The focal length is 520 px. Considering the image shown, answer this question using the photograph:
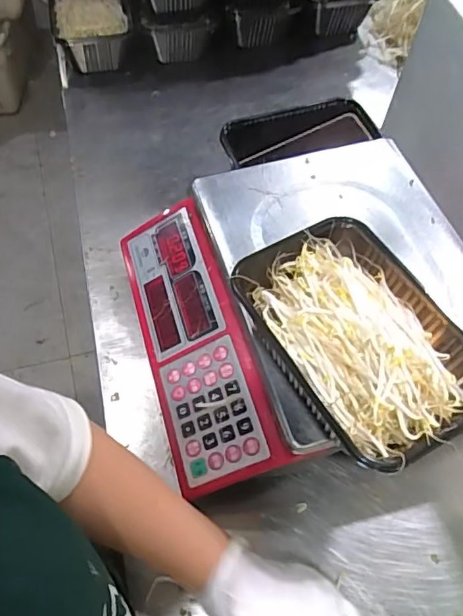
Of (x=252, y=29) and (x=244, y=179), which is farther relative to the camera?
(x=252, y=29)

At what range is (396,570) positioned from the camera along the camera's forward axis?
45.1cm

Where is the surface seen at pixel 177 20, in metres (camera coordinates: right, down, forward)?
(-0.086, -0.411, 0.775)

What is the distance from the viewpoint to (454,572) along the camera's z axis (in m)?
0.454

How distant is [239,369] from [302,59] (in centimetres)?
57.7

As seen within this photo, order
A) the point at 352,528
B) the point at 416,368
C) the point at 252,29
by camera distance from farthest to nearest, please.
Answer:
the point at 252,29
the point at 352,528
the point at 416,368

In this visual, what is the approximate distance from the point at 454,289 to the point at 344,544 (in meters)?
0.241

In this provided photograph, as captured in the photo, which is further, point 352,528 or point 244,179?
point 244,179

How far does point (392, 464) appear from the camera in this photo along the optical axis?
334 millimetres

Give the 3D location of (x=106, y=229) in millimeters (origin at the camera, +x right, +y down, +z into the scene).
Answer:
(-164, -97, 659)

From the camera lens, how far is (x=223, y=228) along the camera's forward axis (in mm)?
533

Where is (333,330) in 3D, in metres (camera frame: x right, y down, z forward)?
(0.068, 0.018, 0.376)

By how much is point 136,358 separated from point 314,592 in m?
0.284

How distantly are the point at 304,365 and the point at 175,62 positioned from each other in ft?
2.065

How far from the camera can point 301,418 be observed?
40.8cm

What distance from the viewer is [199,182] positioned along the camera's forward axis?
54.8 centimetres

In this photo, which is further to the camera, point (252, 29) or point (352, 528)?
point (252, 29)

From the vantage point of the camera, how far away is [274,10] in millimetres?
807

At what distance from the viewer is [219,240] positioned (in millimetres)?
528

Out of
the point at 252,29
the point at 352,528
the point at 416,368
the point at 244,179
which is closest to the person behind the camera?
the point at 416,368

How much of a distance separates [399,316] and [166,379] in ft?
0.716

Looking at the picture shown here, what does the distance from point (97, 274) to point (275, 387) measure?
0.279 metres

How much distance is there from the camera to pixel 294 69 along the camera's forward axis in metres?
0.823
